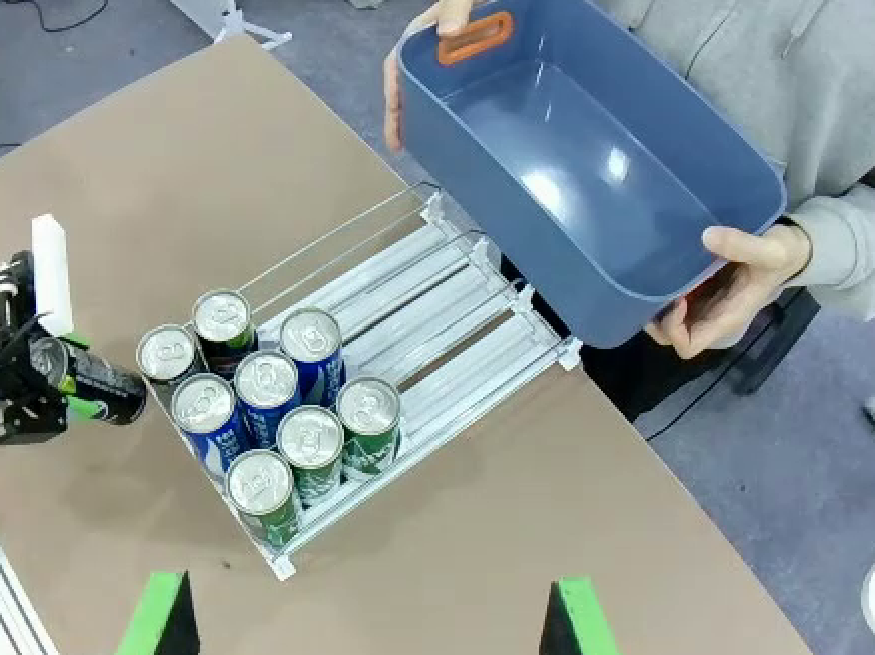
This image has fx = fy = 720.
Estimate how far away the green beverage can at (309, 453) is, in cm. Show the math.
Real span ≈ 4.5 cm
Edge pixels: (289, 463), (342, 439)
Span in pixels = √((342 - 289)² + (463 - 439)²) = 58 px
Distance from the camera = focal length · real span / span in pixels = 720 · 4.5 / 58 = 55.9 cm
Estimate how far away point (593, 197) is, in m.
0.563
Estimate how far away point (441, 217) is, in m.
0.800
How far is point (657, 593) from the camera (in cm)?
64.5
